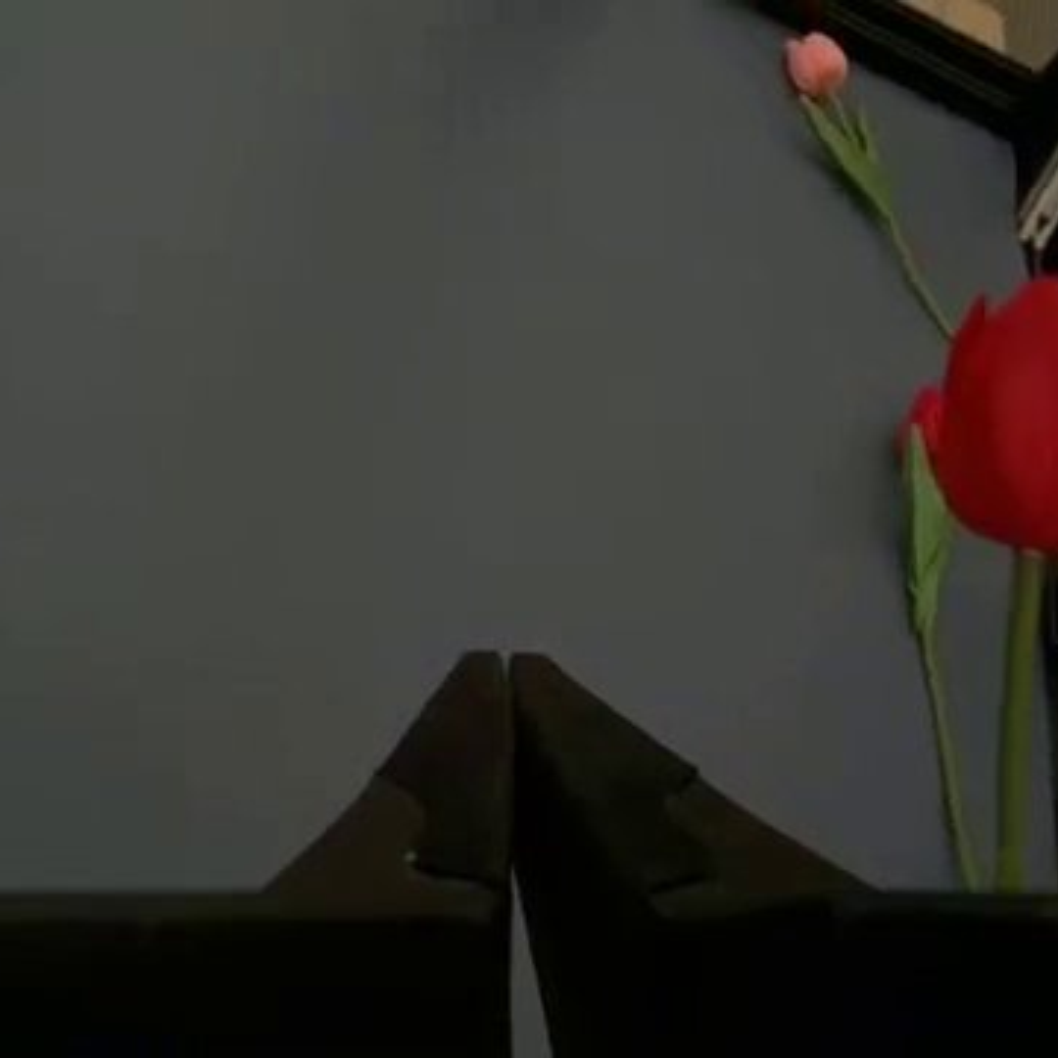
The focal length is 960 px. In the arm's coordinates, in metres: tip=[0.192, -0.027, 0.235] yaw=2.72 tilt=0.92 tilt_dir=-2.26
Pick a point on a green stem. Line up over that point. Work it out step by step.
Green stem: at (927, 636)
Where the gripper would land: (220, 952)
Error right in the picture ≈ 0.316 m
Error up in the picture ≈ 0.148 m
Picture right, in the arm's axes = (cos(yaw), sin(yaw)) = (cos(2.72), sin(2.72)) = (-0.912, 0.409)
Picture up, in the arm's axes = (-sin(yaw), cos(yaw)) = (-0.409, -0.912)
Move = error right * picture right + error up * picture up = 0.316 * (-0.912, 0.409) + 0.148 * (-0.409, -0.912) = (-0.349, -0.006) m
Target = tip + move = (0.192, -0.027) + (-0.349, -0.006) = (-0.157, -0.033) m
Distance to move = sqrt((-0.349)^2 + (-0.006)^2) = 0.349 m
Lined up already (within 0.02 m)? 0.349 >= 0.02, so no
